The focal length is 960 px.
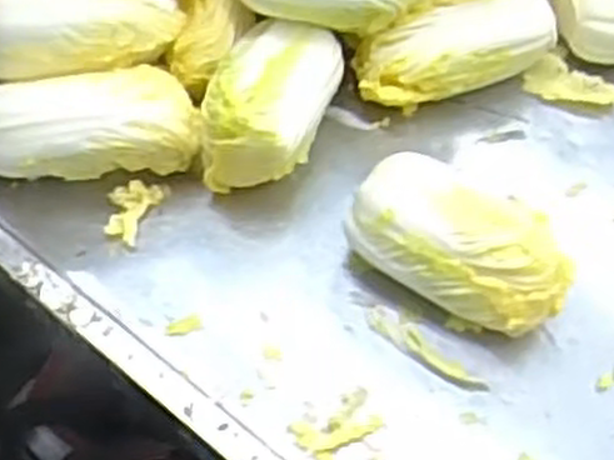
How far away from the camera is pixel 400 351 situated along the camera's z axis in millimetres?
577

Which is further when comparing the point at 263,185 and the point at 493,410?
the point at 263,185

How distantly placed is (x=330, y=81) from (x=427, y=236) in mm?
149

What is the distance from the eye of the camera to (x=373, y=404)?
56.1cm

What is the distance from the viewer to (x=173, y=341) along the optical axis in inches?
22.75

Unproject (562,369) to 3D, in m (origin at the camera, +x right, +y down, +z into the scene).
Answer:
(0.149, 0.082, 0.585)

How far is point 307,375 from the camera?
57.3 centimetres

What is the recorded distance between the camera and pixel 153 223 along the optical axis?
2.065ft

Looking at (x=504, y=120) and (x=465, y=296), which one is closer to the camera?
(x=465, y=296)

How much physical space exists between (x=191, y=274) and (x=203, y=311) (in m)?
0.030

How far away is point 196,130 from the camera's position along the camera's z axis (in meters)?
0.628

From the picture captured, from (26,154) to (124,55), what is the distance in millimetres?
89

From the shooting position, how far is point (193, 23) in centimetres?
64.6

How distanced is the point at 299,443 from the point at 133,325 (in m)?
0.125

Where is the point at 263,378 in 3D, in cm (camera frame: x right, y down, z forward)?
(-2.6, 8.8, 57.2)

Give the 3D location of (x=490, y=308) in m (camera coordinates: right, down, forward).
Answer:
(0.104, 0.044, 0.562)

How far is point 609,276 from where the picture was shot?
0.615 meters

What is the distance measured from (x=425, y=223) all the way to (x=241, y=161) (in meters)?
0.126

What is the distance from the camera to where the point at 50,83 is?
0.603 m

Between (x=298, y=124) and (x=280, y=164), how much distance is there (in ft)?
0.093

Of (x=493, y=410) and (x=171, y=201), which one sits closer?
(x=493, y=410)
